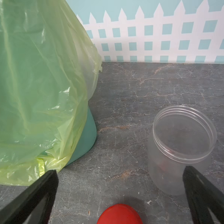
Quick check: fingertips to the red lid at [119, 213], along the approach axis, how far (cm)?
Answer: 3.4
